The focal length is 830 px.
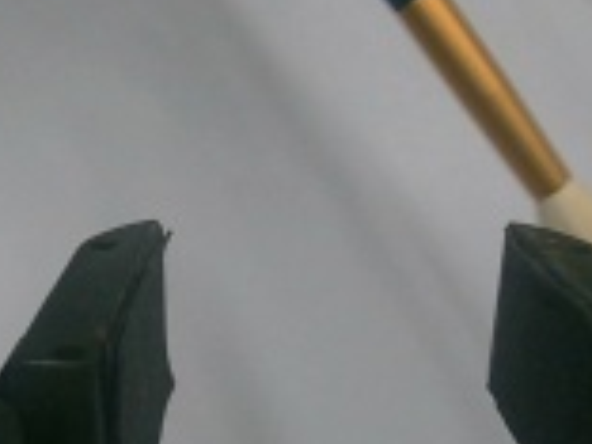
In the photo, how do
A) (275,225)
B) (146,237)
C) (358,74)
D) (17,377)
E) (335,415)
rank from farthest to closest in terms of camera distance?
(358,74) > (275,225) > (335,415) > (146,237) > (17,377)

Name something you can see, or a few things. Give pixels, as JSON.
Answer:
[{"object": "gold ferrule", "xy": [483, 89]}]

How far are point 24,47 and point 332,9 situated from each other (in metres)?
0.098

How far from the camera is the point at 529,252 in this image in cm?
9.7

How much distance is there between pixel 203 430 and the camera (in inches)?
7.19

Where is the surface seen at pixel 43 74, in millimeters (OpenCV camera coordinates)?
(-74, -43, 240)

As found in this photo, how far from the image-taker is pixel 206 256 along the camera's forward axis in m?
0.210

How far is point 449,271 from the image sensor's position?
0.218 metres

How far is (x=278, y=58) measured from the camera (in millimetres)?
256

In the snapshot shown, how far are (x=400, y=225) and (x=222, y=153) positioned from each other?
2.09 inches

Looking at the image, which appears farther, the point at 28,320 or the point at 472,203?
the point at 472,203

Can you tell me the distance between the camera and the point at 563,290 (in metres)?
0.089

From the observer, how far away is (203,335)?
19.6cm

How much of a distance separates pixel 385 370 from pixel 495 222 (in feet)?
0.191

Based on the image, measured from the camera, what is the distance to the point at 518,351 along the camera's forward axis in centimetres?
9.9

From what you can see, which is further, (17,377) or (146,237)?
(146,237)

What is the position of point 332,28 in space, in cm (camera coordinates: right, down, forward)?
(1.1, -6.2, 26.8)

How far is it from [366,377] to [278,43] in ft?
0.377
